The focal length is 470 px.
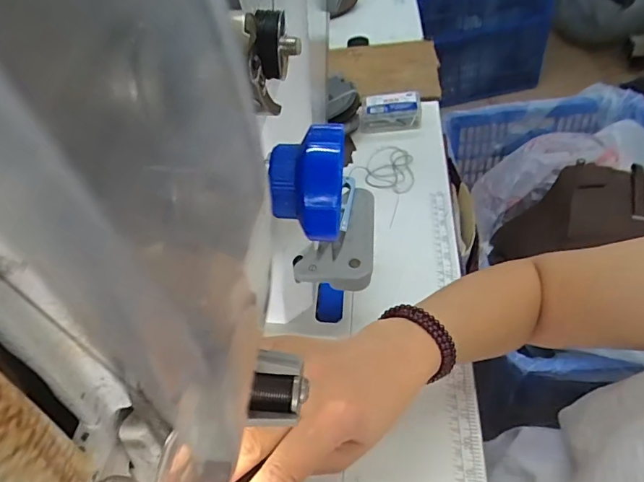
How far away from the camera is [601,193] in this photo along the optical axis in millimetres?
657

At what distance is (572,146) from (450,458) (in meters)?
0.609

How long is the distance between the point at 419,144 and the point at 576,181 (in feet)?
0.754

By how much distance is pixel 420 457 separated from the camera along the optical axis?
0.393 metres

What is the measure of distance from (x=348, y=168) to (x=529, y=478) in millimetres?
423

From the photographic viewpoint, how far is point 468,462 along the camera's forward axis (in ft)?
1.276

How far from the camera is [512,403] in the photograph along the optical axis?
67.5 cm

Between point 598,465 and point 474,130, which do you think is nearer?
point 598,465

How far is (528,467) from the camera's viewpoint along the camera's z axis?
18.45 inches

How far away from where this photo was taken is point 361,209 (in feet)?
1.522

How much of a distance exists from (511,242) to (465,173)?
0.395 meters

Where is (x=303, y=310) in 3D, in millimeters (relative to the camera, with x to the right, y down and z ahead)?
(-19, 73, 493)

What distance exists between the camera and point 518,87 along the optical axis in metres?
2.035

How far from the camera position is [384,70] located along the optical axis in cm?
79.6

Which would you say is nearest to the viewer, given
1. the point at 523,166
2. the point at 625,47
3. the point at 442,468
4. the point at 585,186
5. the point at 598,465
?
the point at 598,465

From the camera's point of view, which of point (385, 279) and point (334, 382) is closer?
point (334, 382)

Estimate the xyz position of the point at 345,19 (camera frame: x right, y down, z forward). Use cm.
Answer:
(4.9, -45.4, 96.5)

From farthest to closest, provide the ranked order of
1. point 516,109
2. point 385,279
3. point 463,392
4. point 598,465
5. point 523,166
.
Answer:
point 516,109
point 523,166
point 385,279
point 463,392
point 598,465

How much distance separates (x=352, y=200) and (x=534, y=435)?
0.346 m

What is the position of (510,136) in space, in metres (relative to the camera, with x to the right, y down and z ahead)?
(0.403, -0.225, 1.007)

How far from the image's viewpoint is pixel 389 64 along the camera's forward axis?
80.3 cm

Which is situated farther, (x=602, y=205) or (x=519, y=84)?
(x=519, y=84)

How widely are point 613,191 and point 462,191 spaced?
0.661 ft
